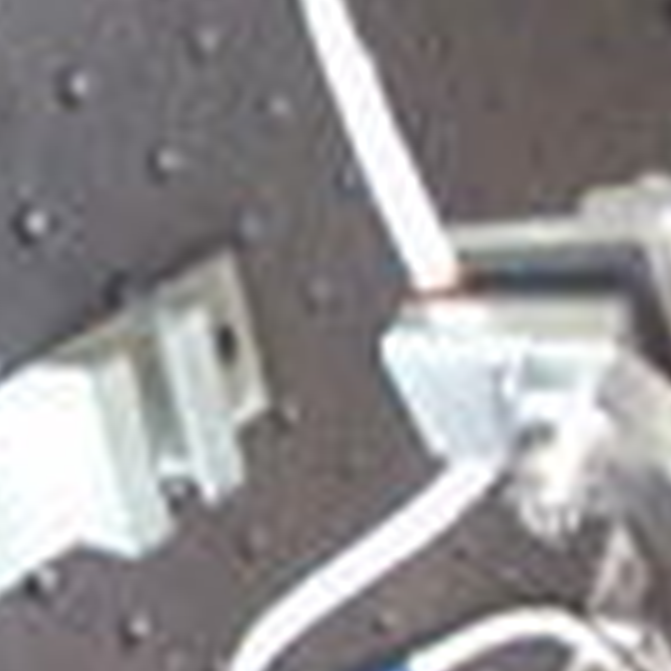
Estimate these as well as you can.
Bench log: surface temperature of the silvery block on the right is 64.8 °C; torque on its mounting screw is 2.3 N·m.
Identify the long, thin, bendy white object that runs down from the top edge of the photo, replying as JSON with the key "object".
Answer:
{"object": "cable"}
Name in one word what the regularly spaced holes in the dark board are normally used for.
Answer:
Mounting
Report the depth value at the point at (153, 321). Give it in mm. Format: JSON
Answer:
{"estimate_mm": 194}
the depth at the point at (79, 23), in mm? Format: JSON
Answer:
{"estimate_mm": 199}
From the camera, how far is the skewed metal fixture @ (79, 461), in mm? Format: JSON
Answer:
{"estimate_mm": 182}
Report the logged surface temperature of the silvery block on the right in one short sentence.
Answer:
The silvery block's logged surface temperature is 64.8 °C.
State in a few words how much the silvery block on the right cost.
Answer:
Can't tell from the photo.
